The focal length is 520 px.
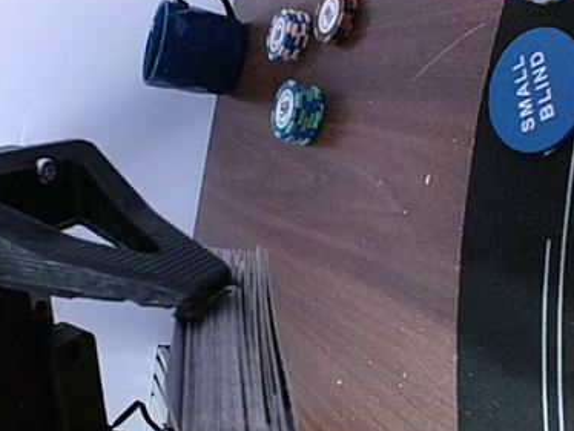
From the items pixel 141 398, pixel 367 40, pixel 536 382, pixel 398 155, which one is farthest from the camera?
pixel 141 398

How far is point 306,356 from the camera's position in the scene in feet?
1.067

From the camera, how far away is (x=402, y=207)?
0.257m

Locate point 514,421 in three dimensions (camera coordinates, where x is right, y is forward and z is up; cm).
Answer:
(8.7, 17.4, -7.7)

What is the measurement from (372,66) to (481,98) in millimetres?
99

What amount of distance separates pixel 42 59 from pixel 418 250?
19.27 inches

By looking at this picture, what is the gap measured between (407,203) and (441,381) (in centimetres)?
8.8

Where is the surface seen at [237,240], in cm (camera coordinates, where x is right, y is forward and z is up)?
(-4.4, 45.5, -2.2)

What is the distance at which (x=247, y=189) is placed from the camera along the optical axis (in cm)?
45.0

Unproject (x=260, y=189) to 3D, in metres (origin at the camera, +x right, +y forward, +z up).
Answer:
(-0.022, 0.424, 0.021)

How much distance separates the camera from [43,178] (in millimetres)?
129

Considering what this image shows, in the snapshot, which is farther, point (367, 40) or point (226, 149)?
point (226, 149)

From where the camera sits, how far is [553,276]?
6.67 inches

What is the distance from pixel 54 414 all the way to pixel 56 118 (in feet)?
1.539

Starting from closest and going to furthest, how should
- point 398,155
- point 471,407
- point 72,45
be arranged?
1. point 471,407
2. point 398,155
3. point 72,45

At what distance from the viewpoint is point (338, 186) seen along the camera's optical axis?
1.033ft

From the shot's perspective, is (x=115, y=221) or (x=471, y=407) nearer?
(x=115, y=221)

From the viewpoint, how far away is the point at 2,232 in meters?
0.096

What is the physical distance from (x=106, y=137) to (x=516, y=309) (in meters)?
0.515

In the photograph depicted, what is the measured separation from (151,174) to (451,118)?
0.451m

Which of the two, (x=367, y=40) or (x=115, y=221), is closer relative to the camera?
(x=115, y=221)

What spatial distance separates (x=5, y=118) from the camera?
20.91 inches

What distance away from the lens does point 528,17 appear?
7.31 inches
